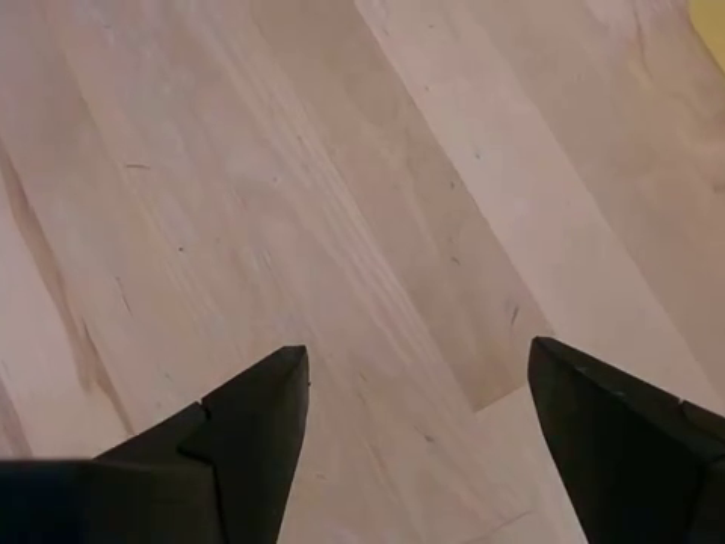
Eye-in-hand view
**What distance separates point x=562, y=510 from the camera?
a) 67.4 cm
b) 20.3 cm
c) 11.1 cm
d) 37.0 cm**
b

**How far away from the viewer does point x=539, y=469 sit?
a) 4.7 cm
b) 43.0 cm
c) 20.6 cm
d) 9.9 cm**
c

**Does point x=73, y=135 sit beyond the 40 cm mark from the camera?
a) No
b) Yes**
a

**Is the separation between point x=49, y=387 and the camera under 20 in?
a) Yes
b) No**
a

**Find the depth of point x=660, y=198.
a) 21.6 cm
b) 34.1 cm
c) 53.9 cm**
a

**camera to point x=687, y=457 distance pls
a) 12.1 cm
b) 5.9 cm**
b

